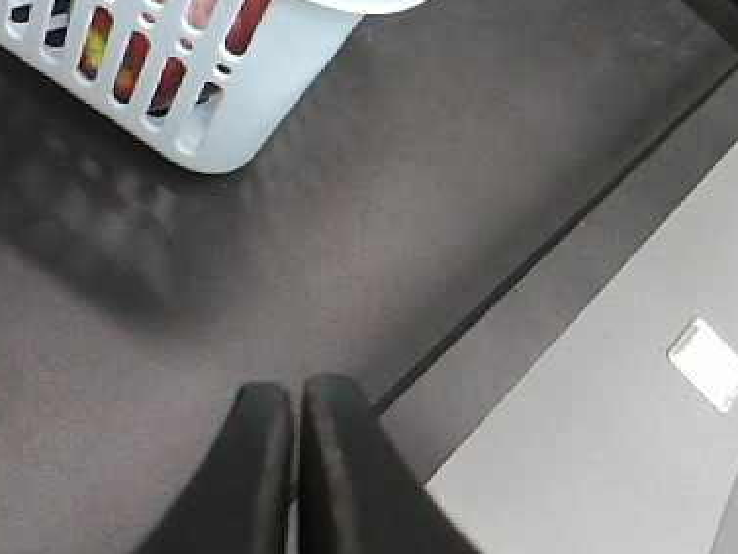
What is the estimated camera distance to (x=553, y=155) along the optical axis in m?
0.515

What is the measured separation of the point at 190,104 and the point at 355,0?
96mm

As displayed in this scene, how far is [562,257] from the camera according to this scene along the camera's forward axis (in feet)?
1.251

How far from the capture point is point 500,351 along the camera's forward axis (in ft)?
1.126

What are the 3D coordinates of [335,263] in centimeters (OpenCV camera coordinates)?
(-1.4, -0.6, 41.7)

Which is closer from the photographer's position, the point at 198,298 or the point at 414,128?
the point at 198,298

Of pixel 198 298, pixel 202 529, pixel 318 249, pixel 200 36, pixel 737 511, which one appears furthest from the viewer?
pixel 737 511

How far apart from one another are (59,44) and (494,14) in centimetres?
27.0

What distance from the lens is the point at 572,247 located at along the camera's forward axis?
386 mm

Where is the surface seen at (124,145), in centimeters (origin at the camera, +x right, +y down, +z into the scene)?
(-10.2, -5.5, 39.7)

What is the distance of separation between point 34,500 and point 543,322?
0.186m

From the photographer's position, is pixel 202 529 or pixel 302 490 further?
pixel 302 490

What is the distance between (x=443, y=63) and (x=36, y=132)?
22.7 cm

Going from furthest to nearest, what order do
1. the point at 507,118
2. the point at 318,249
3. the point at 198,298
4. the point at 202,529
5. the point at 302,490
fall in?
the point at 507,118 → the point at 318,249 → the point at 198,298 → the point at 302,490 → the point at 202,529

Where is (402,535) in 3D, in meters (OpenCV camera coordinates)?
(0.003, 0.022, 0.083)

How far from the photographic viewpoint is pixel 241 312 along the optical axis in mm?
383

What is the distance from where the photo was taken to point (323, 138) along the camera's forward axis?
0.451m

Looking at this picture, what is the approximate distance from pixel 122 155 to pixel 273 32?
0.349ft

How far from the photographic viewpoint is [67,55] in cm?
36.9

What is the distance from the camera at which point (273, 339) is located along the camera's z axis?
15.12 inches

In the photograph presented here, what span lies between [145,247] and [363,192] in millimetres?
112

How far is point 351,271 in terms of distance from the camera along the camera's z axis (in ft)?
1.374

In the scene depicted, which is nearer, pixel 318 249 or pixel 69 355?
pixel 69 355
